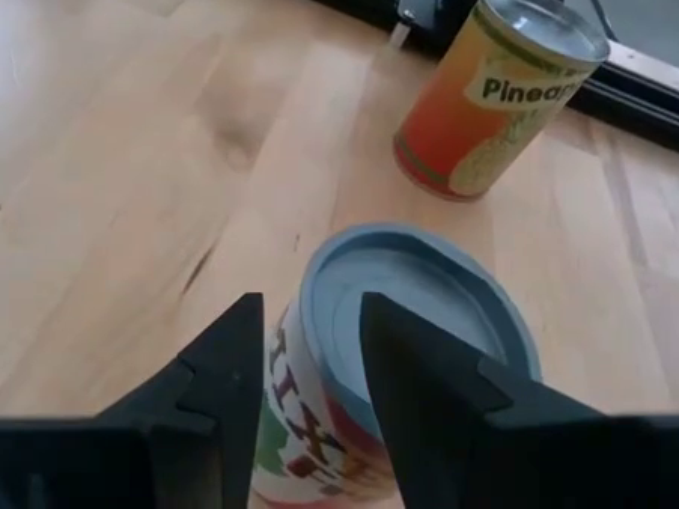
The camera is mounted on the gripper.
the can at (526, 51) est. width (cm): 6
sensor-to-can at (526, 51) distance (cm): 22
